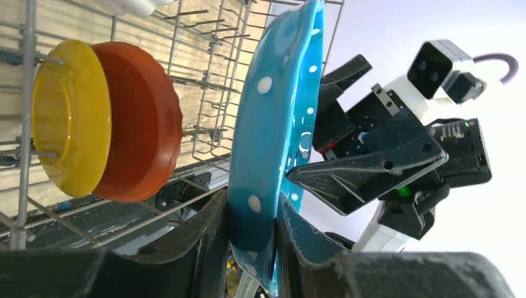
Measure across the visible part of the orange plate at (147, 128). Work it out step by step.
True size ~ 15.6 cm
Edges: (136, 47), (138, 201)
Size in the image = sqrt((138 - 136)**2 + (201 - 47)**2) = 154 px
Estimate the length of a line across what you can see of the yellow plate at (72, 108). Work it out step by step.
True size ~ 14.4 cm
Edges: (71, 40), (71, 195)
Size in the image = 195 - 40 = 155 px
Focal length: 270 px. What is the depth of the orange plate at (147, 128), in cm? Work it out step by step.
Distance = focal length * true size / size in the image = 270 * 15.6 / 154 = 27.4 cm
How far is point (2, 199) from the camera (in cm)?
32.3
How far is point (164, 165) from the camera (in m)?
0.262
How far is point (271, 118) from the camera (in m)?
0.114
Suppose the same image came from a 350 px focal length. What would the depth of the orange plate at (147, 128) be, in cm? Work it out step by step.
Distance = focal length * true size / size in the image = 350 * 15.6 / 154 = 35.5 cm
